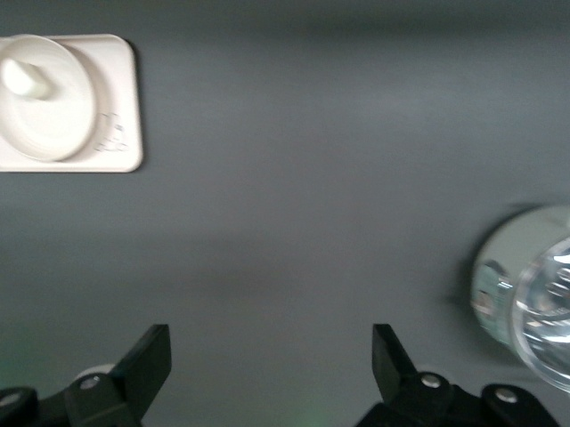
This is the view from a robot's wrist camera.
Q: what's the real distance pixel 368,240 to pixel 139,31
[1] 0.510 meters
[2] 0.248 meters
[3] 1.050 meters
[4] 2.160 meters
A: 1
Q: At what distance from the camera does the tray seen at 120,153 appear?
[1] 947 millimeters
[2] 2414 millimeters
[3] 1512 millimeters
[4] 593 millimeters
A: 4
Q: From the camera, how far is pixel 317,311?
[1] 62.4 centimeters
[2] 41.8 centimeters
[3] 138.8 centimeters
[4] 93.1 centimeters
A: 1
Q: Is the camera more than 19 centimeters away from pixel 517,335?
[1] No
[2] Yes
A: 2
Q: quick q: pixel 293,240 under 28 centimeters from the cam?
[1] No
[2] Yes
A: 1
